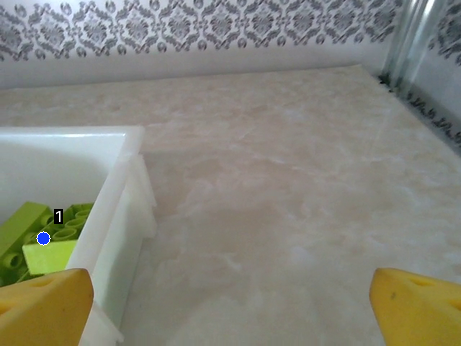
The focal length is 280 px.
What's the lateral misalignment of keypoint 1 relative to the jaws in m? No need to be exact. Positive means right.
-0.12
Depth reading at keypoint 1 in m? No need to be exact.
0.17
